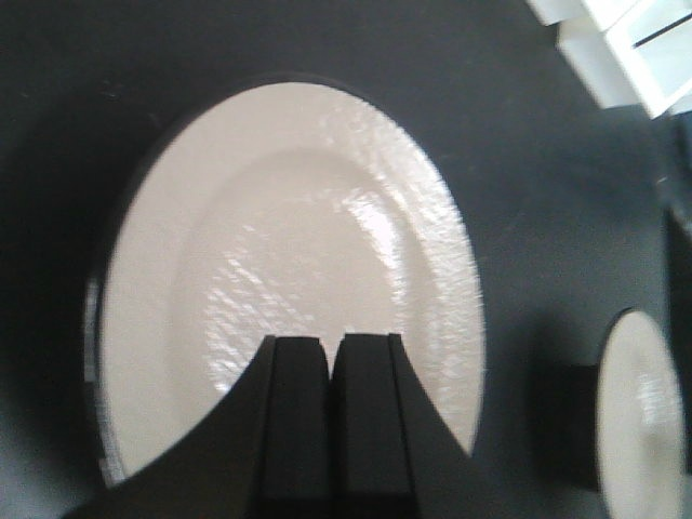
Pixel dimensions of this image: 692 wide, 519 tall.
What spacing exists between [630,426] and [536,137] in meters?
0.292

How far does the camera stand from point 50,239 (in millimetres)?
204

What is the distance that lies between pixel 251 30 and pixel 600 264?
0.491 metres

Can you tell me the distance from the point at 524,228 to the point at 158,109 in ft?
1.168

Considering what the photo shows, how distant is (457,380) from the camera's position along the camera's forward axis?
0.992 ft

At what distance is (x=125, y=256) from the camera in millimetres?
181

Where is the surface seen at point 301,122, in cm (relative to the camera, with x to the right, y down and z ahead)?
(-1.5, -5.3, 24.9)

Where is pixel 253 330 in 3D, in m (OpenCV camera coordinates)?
(-0.034, 0.040, 0.232)

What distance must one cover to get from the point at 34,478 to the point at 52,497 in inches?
0.41

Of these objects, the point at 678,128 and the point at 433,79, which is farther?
the point at 678,128

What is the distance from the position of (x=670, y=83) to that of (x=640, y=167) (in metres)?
0.199

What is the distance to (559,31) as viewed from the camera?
1.865 ft

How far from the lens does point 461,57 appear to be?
44.9 centimetres

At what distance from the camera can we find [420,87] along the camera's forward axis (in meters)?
0.401

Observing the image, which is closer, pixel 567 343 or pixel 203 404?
pixel 203 404

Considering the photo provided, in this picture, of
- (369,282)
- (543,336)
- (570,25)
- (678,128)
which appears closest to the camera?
(369,282)

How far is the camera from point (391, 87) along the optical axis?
1.233 ft

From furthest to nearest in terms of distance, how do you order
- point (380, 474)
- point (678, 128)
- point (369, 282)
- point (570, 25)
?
point (678, 128)
point (570, 25)
point (369, 282)
point (380, 474)

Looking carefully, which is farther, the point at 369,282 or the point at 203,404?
the point at 369,282

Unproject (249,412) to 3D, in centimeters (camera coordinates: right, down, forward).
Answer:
(-1.3, 2.7, 8.2)

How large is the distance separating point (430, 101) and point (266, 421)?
0.364 m

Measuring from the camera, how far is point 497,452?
15.96 inches

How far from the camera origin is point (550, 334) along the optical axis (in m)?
0.495
